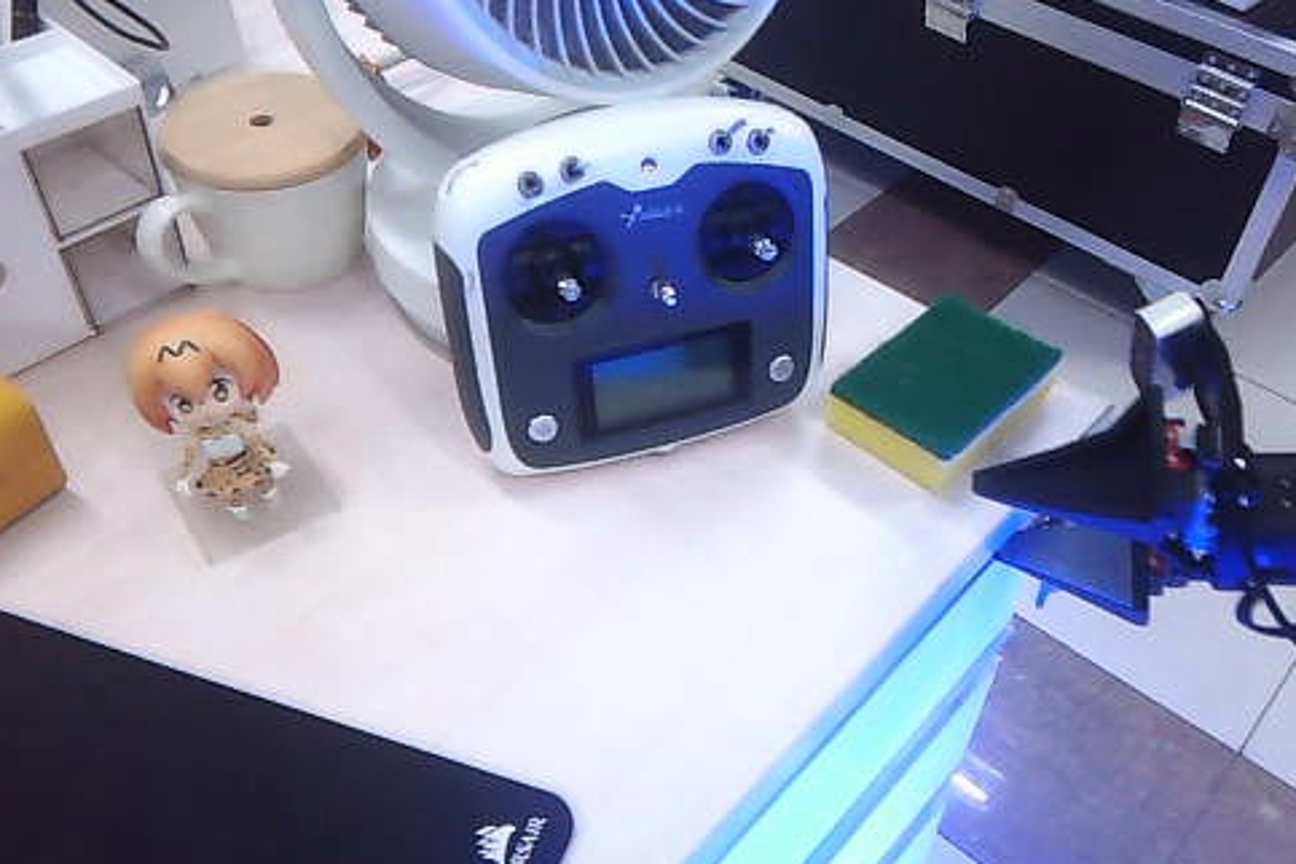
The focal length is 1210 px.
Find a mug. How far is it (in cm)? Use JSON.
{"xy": [277, 240], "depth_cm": 63.9}
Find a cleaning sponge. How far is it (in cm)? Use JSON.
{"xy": [935, 393], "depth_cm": 58.5}
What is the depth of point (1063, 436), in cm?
60.6
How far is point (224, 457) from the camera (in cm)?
52.0
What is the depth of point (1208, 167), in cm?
164.6
